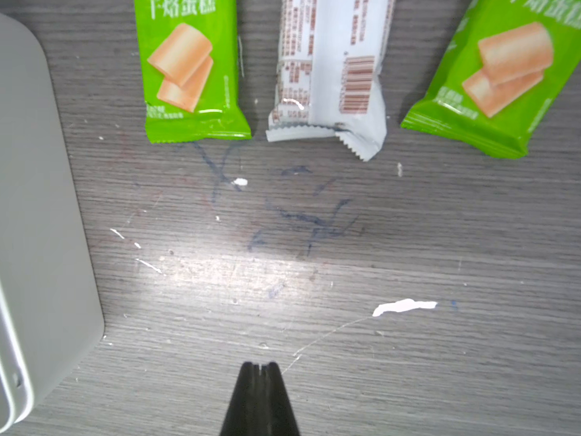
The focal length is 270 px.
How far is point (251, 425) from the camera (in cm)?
6.8
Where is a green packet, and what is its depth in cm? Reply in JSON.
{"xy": [529, 26], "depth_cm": 10.2}
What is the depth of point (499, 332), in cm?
14.7
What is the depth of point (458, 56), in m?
0.109
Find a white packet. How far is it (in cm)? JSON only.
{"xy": [336, 16], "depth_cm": 10.7}
